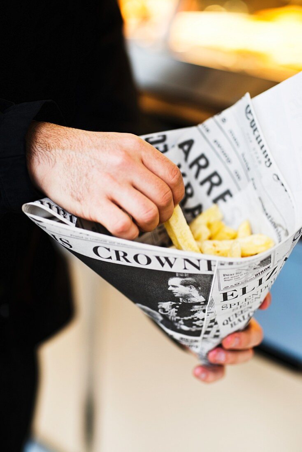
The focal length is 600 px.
Query: Grasp planning: width of the french fry at [244, 243]? Use a full sentence.
Result: The true width of the french fry at [244, 243] is 0.015 metres.
